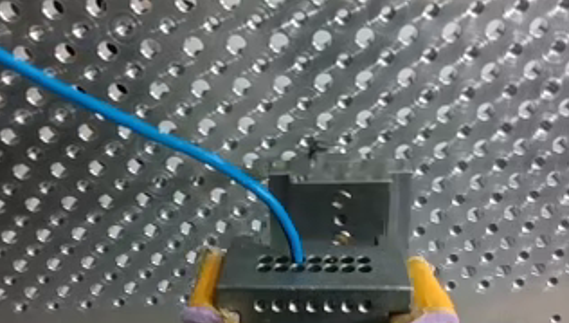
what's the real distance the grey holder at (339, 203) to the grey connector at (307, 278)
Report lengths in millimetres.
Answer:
50mm.
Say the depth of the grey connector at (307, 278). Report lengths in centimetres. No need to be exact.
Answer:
12cm.
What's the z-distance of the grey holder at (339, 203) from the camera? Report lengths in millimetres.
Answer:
162mm.
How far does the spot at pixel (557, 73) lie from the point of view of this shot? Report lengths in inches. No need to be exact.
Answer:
10in.
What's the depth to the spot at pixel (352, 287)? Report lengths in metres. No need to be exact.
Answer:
0.11m.
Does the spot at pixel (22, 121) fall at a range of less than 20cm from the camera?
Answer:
No.
